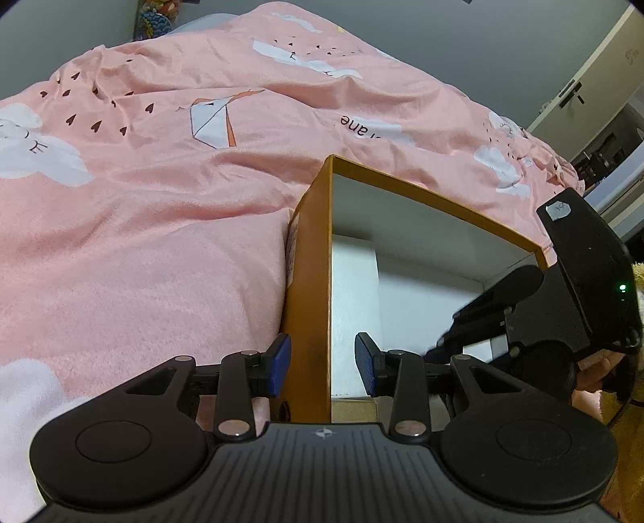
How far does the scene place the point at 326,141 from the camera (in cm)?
32.1

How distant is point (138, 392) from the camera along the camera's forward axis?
7.2 centimetres

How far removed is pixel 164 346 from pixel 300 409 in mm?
81

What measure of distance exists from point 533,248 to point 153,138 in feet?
1.476

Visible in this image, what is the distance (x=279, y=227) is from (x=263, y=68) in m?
0.278

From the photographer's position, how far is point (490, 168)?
0.535 m

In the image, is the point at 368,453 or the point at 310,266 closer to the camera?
the point at 368,453

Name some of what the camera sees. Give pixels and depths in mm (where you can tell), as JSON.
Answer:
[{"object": "long white carton", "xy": [354, 302], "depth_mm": 258}, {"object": "pale wardrobe", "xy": [603, 60]}]

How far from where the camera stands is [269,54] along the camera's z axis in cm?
40.6

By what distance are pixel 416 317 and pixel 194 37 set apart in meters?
0.501

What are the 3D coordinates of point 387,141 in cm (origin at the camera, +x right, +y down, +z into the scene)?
(9.5, -18.6, 40.7)

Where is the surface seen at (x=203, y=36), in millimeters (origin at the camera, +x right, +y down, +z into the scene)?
(-182, -356, 330)

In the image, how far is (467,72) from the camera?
4.525ft

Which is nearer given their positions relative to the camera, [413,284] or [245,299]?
[245,299]

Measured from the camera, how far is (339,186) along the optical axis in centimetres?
23.8

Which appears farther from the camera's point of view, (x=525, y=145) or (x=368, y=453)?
(x=525, y=145)

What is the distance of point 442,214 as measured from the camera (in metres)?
0.263

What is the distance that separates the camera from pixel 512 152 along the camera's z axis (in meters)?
0.710
